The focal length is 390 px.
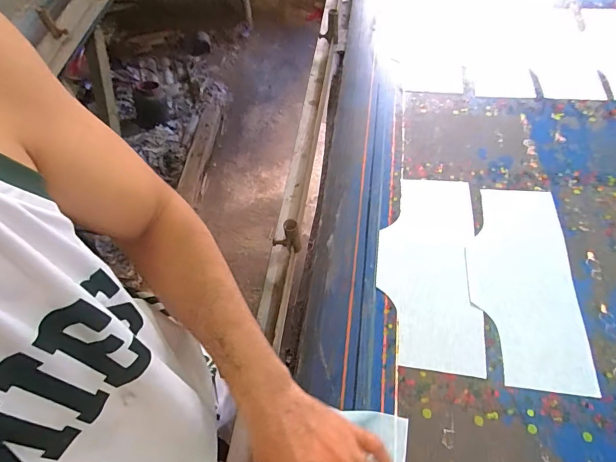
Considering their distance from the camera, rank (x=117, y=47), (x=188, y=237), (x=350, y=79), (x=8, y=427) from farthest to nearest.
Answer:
(x=117, y=47) → (x=350, y=79) → (x=188, y=237) → (x=8, y=427)

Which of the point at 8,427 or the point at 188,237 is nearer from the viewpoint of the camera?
the point at 8,427

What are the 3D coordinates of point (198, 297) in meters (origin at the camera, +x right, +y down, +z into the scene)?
(-0.108, 0.066, 0.381)

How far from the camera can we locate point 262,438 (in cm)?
35.1

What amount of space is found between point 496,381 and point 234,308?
1.040 ft

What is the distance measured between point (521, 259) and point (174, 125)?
1.805 meters

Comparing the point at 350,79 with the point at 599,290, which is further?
the point at 350,79

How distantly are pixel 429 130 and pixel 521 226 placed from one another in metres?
0.226

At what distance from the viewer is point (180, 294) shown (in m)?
0.379

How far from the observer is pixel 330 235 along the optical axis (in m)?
0.566

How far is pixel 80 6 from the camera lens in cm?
97.6

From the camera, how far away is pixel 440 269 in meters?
0.526

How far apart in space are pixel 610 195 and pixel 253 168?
1.471 metres

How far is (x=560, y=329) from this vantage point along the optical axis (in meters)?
0.481

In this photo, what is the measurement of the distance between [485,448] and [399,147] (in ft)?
1.461

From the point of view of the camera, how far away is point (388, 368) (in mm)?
467

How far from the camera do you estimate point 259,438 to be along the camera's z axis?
0.353 meters

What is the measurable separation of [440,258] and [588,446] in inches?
10.05

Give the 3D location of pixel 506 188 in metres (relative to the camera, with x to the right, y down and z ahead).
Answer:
(0.307, -0.065, 0.600)

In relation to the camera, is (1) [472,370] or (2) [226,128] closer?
(1) [472,370]

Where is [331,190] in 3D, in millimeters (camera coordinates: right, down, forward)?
(37, -65, 617)

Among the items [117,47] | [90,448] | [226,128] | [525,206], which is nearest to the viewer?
[90,448]

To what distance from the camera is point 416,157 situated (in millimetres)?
641
